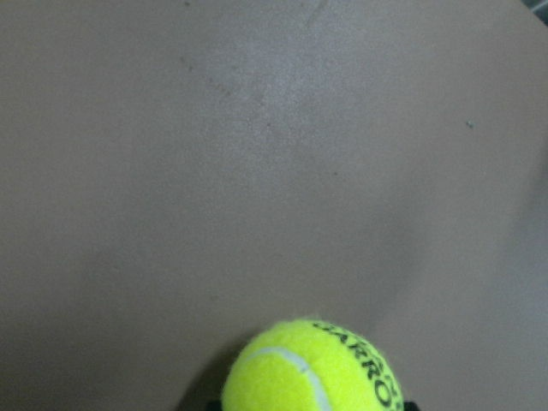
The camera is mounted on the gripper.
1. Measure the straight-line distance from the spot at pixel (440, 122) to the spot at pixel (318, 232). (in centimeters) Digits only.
9.4
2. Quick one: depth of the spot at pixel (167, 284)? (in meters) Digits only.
0.165
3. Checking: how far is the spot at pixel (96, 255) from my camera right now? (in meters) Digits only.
0.157
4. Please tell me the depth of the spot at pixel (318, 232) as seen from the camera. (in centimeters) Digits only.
18.7
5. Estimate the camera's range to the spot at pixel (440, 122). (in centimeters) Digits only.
21.4
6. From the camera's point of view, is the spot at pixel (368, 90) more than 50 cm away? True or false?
false
